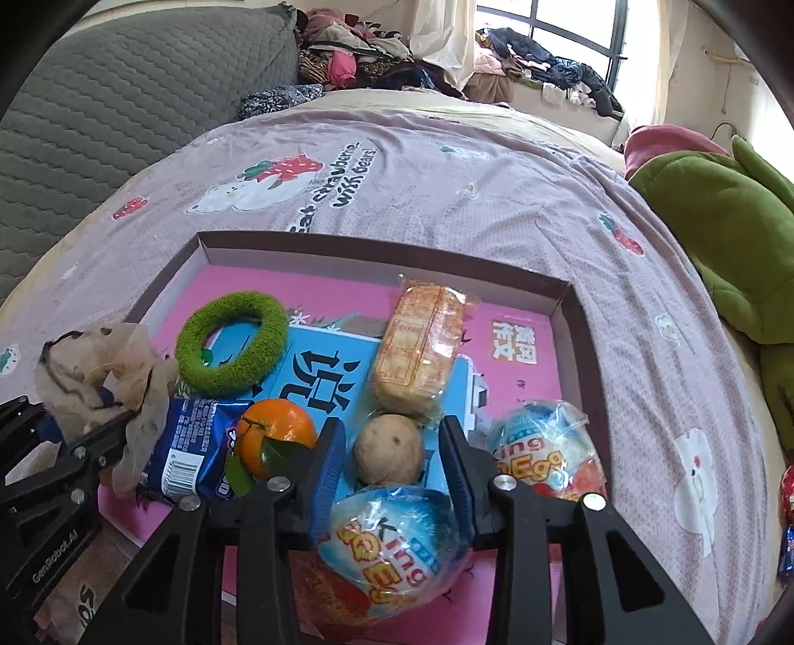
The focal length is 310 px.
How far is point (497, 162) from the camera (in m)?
0.37
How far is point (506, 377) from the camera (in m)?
0.17
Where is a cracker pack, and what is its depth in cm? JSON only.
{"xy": [420, 350], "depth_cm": 14.8}
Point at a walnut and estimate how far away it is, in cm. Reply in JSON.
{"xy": [388, 449], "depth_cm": 11.9}
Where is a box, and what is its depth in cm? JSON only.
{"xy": [571, 298], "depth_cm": 18.2}
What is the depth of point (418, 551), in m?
0.08
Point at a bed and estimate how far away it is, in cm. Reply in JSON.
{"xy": [472, 174], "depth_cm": 33.7}
